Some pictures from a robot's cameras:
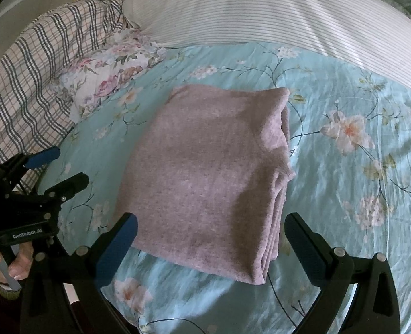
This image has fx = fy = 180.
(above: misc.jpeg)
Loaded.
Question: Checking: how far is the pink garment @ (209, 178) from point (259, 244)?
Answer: 93 mm

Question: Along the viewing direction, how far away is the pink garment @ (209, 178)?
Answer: 202 mm

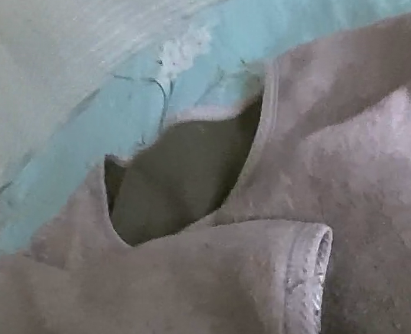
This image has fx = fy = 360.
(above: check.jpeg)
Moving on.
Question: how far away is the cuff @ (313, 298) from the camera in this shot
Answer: 111 mm

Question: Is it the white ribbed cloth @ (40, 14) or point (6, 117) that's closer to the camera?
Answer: the white ribbed cloth @ (40, 14)

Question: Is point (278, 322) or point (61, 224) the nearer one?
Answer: point (278, 322)

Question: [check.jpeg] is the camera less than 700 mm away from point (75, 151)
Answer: yes

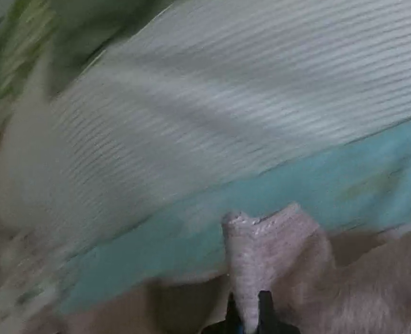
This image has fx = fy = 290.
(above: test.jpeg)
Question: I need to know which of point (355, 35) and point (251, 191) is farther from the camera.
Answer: point (251, 191)

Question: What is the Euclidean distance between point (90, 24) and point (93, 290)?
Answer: 452 mm

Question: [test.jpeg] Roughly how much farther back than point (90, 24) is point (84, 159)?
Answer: 134 mm

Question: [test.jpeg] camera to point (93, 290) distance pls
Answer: 491 mm

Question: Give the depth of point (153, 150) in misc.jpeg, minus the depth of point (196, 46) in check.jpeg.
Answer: -78 mm

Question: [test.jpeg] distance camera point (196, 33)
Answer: 341 mm

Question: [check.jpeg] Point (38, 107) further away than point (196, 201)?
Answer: yes

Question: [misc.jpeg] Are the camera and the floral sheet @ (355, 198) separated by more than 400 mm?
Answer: no

